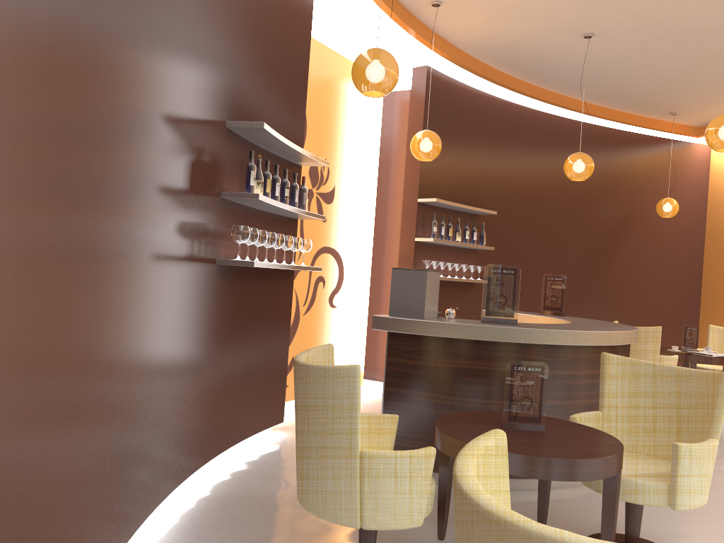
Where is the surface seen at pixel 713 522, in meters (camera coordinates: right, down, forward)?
(2.17, 1.55, 3.87)

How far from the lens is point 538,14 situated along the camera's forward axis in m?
6.05

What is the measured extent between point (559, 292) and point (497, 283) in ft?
6.97

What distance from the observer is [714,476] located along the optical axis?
488 cm

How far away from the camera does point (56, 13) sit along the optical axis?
1.56 m

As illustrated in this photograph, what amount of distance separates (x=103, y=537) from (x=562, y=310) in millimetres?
4836

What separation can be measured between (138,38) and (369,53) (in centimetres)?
168

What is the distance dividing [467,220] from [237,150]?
408cm

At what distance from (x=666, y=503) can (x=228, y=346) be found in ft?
8.97

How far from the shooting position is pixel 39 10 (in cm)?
144

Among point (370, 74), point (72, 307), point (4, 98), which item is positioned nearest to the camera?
point (4, 98)

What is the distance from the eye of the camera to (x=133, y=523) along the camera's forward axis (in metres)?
2.89

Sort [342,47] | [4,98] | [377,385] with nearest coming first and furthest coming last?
1. [4,98]
2. [342,47]
3. [377,385]

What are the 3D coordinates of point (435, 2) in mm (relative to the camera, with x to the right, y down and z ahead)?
(697, -2539, 5918)

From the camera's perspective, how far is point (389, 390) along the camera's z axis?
14.2 feet

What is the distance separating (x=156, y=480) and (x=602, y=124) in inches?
331

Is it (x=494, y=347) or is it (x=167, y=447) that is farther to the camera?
(x=494, y=347)

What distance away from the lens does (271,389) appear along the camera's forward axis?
16.4ft

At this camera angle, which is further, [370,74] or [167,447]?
[370,74]

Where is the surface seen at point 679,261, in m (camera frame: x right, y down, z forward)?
(4.96, -0.15, 9.78)

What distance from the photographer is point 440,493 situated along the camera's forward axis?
323 cm

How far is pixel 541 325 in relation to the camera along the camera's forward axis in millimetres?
4520

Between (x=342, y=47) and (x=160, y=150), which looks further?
(x=342, y=47)
